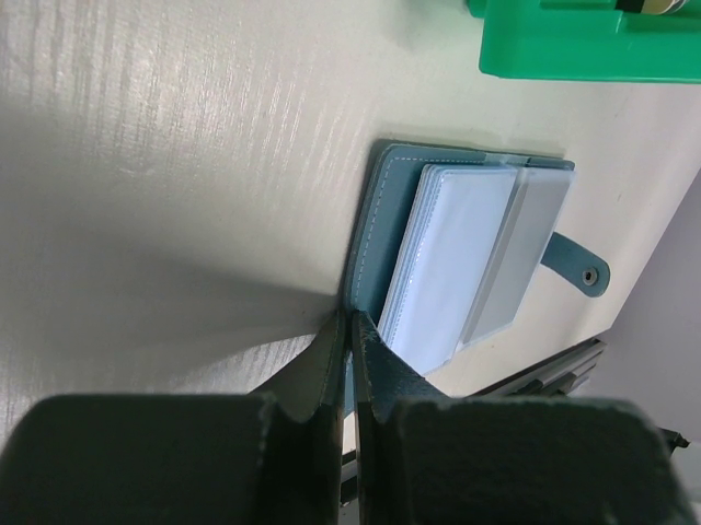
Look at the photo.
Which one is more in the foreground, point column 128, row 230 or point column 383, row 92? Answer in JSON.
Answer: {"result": "point column 128, row 230"}
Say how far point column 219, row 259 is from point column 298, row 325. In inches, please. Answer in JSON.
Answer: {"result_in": 1.6}
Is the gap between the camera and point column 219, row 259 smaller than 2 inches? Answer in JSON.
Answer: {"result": false}
